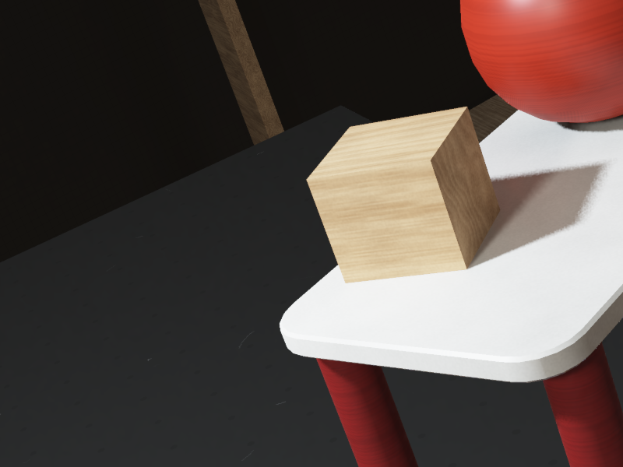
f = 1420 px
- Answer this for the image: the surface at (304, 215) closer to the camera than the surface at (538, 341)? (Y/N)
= N
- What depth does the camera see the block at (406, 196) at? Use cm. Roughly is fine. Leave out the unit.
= 41
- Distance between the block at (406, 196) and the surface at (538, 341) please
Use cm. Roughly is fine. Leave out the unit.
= 7
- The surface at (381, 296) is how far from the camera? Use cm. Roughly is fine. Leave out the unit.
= 41
